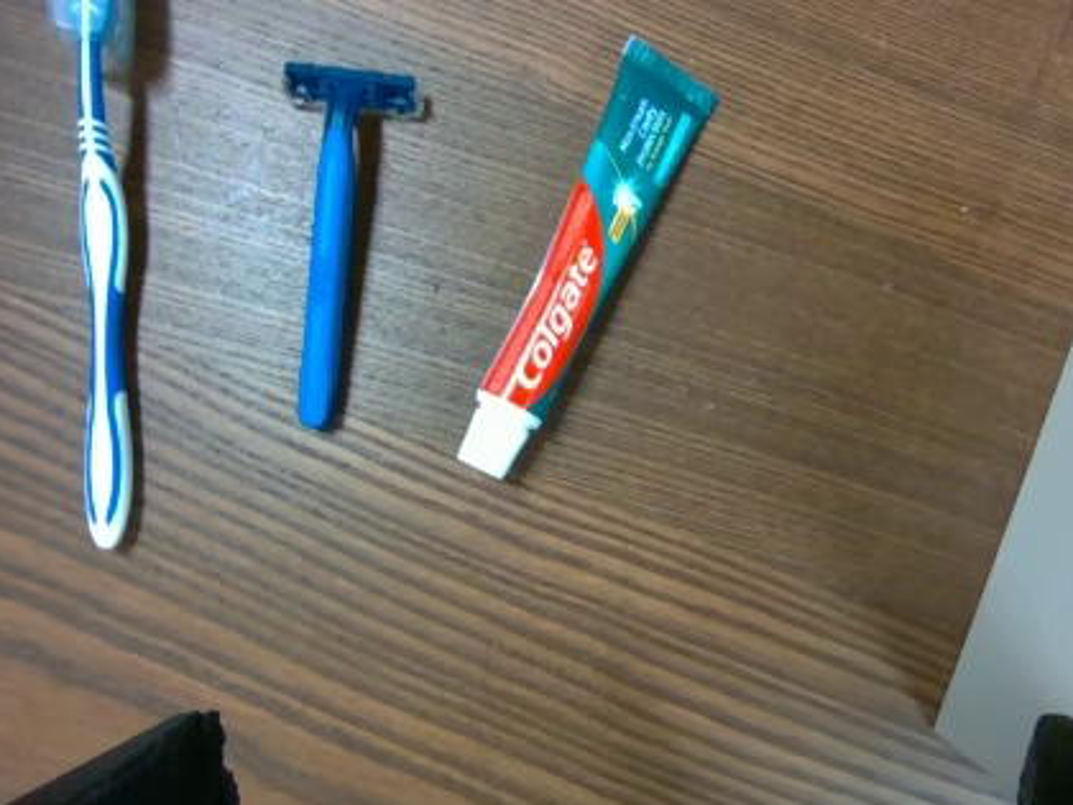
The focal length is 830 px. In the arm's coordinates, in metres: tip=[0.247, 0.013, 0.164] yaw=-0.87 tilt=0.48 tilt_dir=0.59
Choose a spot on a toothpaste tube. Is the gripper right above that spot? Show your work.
Toothpaste tube: at (660, 111)
Where the gripper would land: (595, 574)
Offset right in the picture ≈ 0.019 m
Offset up in the picture ≈ 0.148 m
Picture right, in the arm's axes = (cos(yaw), sin(yaw)) = (cos(-0.87), sin(-0.87)) = (0.645, -0.764)
Picture up, in the arm's axes = (-sin(yaw), cos(yaw)) = (0.764, 0.645)
Move = offset right × picture right + offset up × picture up = 0.019 × (0.645, -0.764) + 0.148 × (0.764, 0.645) = (0.125, 0.081) m
Target = tip + move = (0.247, 0.013) + (0.125, 0.081) = (0.372, 0.094) m
Distance to move = √(0.125² + 0.081²) = 0.149 m
Lined up (within 0.02 m)? 0.149 ≥ 0.02, so no
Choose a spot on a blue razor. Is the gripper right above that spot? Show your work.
Blue razor: at (358, 93)
Where the gripper would land: (595, 574)
Offset right in the picture ≈ -0.075 m
Offset up in the picture ≈ 0.150 m
Picture right, in the arm's axes = (cos(yaw), sin(yaw)) = (cos(-0.87), sin(-0.87)) = (0.645, -0.764)
Picture up, in the arm's axes = (-sin(yaw), cos(yaw)) = (0.764, 0.645)
Move = offset right × picture right + offset up × picture up = -0.075 × (0.645, -0.764) + 0.150 × (0.764, 0.645) = (0.066, 0.154) m
Target = tip + move = (0.247, 0.013) + (0.066, 0.154) = (0.313, 0.167) m
Distance to move = √(0.066² + 0.154²) = 0.168 m
Lined up (within 0.02 m)? 0.168 ≥ 0.02, so no
